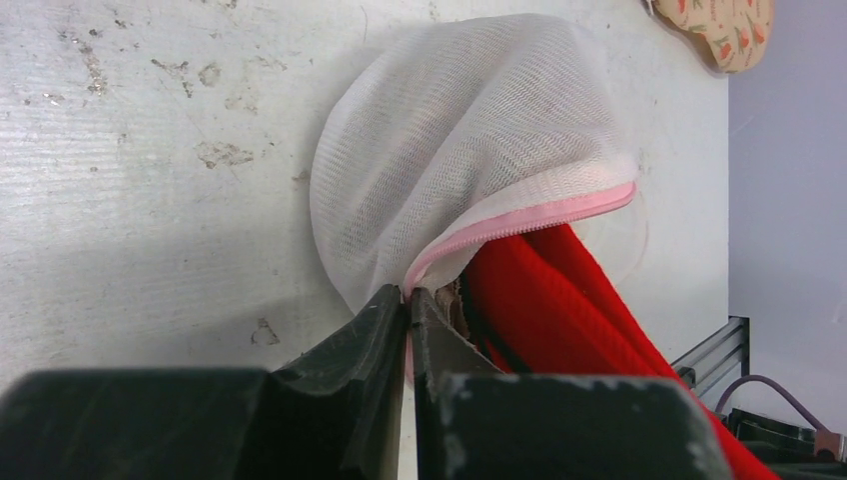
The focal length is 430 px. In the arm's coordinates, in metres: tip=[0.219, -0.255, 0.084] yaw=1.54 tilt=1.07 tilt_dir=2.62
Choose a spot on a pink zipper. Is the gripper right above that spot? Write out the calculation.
Pink zipper: at (559, 212)
Going straight down, the gripper lands at: (342, 285)
Error right in the image ≈ 0.015 m
Error up in the image ≈ 0.025 m
Image right, in the arm's axes = (cos(yaw), sin(yaw)) = (cos(1.54), sin(1.54)) = (0.031, 1.000)
Image up, in the arm's axes = (-sin(yaw), cos(yaw)) = (-1.000, 0.031)
Move = error right * image right + error up * image up = 0.015 * (0.031, 1.000) + 0.025 * (-1.000, 0.031) = (-0.025, 0.016) m
New position = tip + move = (0.219, -0.255) + (-0.025, 0.016) = (0.194, -0.239) m
Distance to move = sqrt((-0.025)^2 + 0.016^2) = 0.030 m
Lined up (within 0.02 m)? 0.030 >= 0.02, so no
